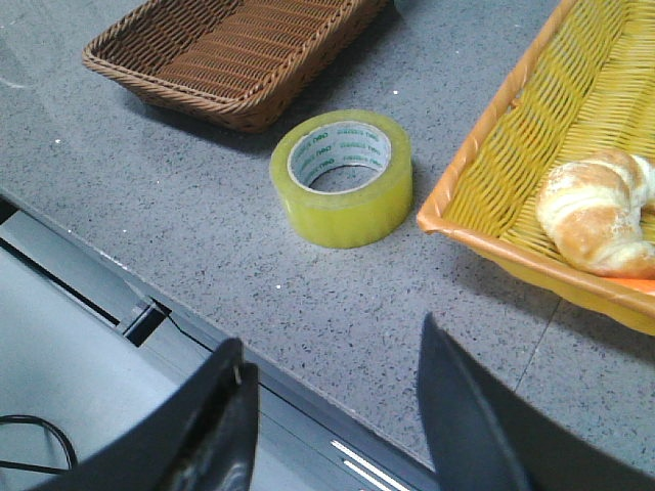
When the yellow basket at <576, 97> and the tape are compared, the object farther from the robot's fingertips is the yellow basket.
To be in the horizontal centre of the wrist-camera image, the croissant would need to be nudged to the left.
The answer for where the yellow basket at <576, 97> is vertically in the image relative to the croissant is up.
